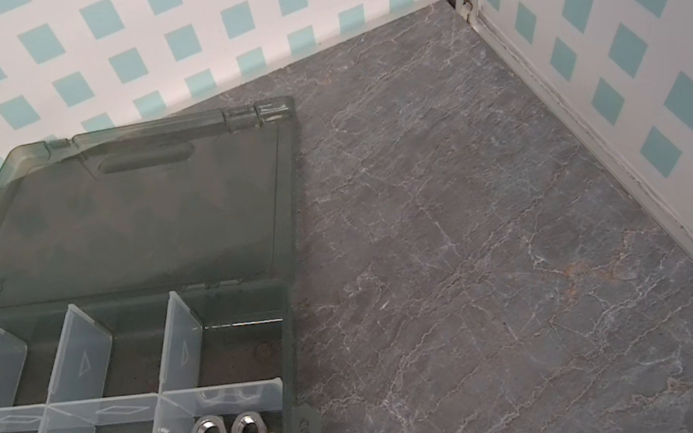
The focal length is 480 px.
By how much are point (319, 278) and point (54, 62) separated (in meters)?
0.330

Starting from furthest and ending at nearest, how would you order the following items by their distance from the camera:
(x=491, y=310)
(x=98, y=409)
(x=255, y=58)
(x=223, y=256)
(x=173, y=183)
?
1. (x=255, y=58)
2. (x=173, y=183)
3. (x=223, y=256)
4. (x=491, y=310)
5. (x=98, y=409)

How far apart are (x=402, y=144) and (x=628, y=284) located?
0.631 ft

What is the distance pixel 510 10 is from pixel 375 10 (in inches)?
5.51

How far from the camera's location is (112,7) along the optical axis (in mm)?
432

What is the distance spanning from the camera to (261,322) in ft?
1.115

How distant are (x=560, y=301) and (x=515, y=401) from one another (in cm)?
7.3

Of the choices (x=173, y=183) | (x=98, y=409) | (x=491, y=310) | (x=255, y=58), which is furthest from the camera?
(x=255, y=58)

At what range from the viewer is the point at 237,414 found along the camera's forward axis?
30.5cm

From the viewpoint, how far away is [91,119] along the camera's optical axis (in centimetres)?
49.5

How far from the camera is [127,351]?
0.339m

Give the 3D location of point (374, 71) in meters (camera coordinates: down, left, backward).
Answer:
(-0.131, -0.024, -0.476)

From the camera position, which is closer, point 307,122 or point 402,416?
point 402,416

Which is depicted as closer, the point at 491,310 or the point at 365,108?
the point at 491,310

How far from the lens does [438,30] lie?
49.7cm

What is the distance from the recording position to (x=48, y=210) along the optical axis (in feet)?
1.393

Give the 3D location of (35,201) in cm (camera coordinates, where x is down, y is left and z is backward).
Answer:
(-1.3, 30.0, -43.3)

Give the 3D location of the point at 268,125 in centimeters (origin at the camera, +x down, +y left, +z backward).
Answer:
(-8.1, 7.6, -45.2)

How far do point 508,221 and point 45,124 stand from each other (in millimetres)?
460

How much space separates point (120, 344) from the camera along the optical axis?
341 mm

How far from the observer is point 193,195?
415mm

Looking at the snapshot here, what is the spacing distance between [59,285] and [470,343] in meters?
0.327

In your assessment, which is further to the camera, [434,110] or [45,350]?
[434,110]
